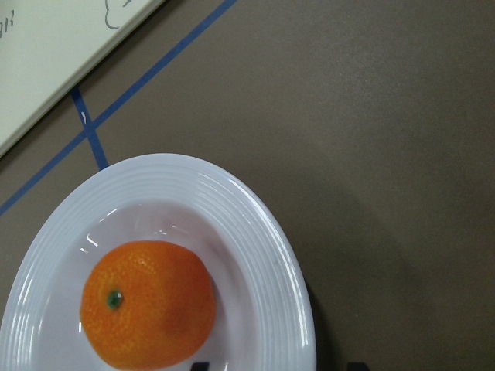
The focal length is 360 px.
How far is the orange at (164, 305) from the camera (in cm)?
18.0
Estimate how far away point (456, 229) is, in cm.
17.9
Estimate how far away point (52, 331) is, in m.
0.228
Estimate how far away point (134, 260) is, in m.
0.181
